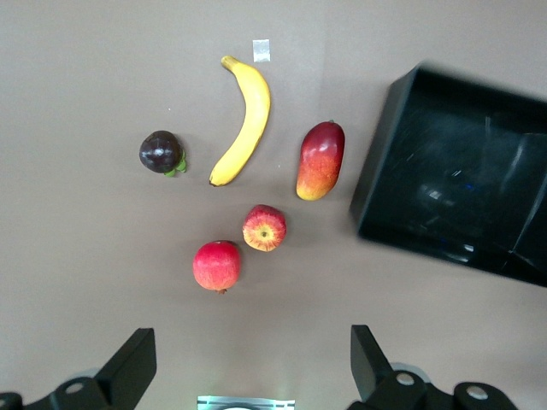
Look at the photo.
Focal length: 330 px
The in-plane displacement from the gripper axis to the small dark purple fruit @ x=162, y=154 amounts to 15.2 cm to the left and 11.3 cm up.
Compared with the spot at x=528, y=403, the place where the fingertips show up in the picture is higher.
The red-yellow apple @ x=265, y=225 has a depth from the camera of 49.2 cm.
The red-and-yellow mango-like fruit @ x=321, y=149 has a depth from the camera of 46.7 cm.
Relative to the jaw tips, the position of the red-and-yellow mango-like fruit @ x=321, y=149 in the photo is higher.
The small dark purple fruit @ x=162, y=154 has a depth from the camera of 47.3 cm.
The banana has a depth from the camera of 46.5 cm.
